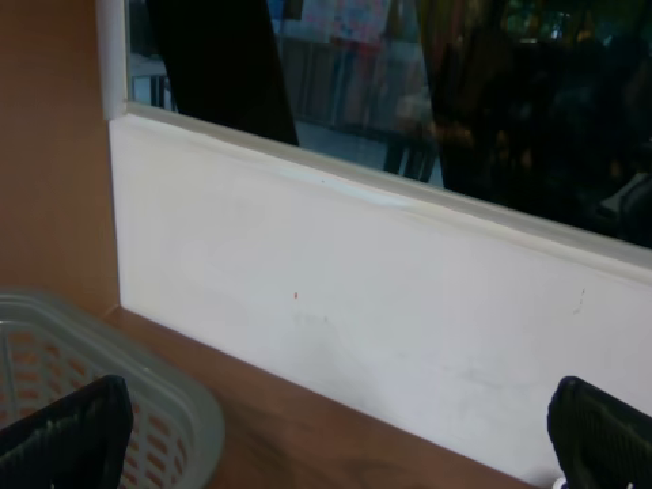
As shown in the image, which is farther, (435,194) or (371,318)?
(371,318)

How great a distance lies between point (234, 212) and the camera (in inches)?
26.33

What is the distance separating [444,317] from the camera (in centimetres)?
59.6

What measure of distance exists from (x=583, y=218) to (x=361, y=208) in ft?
0.898

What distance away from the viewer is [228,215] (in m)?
0.674

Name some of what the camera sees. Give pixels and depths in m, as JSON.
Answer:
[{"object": "basket", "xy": [22, 355], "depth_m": 0.428}]

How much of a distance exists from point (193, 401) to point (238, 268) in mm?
373

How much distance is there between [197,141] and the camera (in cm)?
65.2

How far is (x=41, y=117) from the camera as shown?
0.588m

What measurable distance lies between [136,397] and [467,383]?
44.4cm

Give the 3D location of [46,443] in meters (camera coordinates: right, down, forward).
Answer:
(-0.045, 0.032, 0.071)

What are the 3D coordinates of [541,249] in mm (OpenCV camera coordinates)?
(257, 6, 517)

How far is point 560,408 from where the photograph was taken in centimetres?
9.0

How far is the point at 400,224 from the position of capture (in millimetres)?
573

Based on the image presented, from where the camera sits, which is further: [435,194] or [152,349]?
[152,349]

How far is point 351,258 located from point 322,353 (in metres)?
0.180

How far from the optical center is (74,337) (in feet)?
1.294

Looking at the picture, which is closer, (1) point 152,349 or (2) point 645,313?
(2) point 645,313
